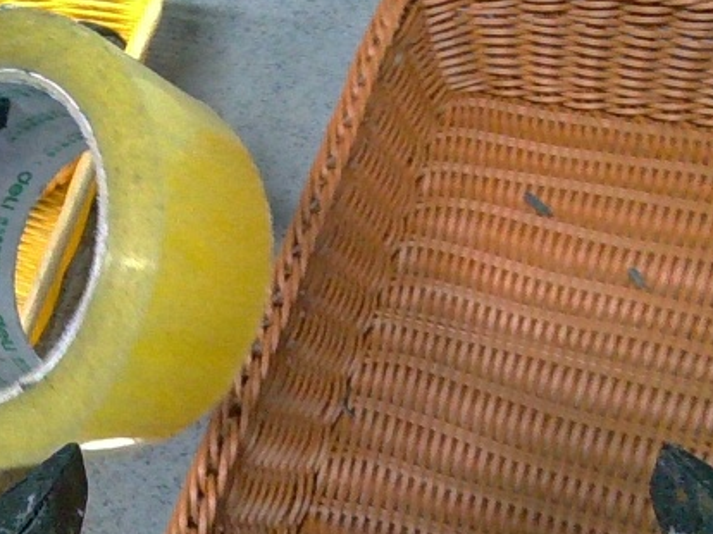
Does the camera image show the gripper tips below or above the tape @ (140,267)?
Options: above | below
below
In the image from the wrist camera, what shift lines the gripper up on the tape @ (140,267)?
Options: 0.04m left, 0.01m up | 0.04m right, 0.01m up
0.04m left, 0.01m up
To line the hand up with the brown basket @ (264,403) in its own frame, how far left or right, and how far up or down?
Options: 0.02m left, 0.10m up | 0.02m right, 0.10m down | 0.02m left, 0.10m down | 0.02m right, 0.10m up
0.02m left, 0.10m down
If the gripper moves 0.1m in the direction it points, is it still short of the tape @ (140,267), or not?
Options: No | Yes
No
